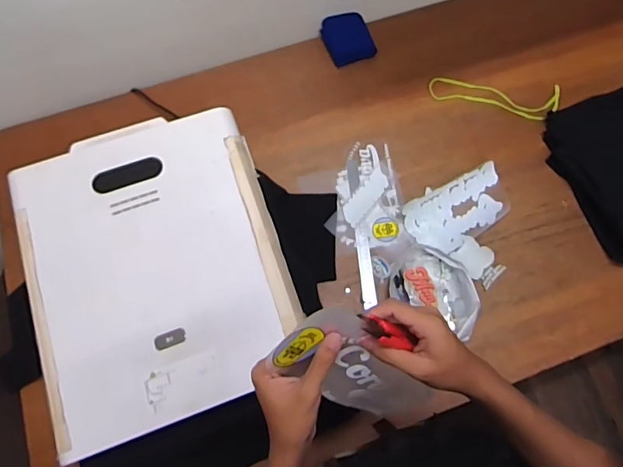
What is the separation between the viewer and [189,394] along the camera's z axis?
69.5cm

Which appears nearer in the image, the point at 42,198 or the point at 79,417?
the point at 79,417

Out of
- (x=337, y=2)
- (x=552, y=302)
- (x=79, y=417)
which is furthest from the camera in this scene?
(x=337, y=2)

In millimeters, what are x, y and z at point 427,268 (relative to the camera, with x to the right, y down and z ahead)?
(238, 72, 881)

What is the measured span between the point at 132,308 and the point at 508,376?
2.302ft

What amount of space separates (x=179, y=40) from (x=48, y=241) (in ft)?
1.764

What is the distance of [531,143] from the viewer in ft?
3.182

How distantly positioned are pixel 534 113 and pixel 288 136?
0.578m

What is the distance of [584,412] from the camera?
1.502 metres

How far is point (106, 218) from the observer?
78.3cm

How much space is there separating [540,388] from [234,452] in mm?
1251

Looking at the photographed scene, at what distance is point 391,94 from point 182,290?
2.148ft

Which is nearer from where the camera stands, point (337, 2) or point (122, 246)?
point (122, 246)

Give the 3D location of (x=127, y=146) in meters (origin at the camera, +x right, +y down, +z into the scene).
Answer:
(-0.330, -0.158, 0.828)

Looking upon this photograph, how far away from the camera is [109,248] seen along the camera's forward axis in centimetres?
76.5

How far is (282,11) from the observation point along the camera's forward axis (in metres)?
1.038

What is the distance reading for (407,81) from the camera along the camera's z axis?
1051mm

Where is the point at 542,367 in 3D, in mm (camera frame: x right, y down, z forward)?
(452, 261, 827)

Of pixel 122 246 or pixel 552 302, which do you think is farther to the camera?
pixel 552 302

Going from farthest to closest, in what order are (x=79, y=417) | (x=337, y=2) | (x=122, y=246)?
(x=337, y=2) → (x=122, y=246) → (x=79, y=417)

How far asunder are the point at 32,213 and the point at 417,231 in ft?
2.338

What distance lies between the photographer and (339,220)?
946 mm

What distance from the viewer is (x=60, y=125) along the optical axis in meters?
1.053
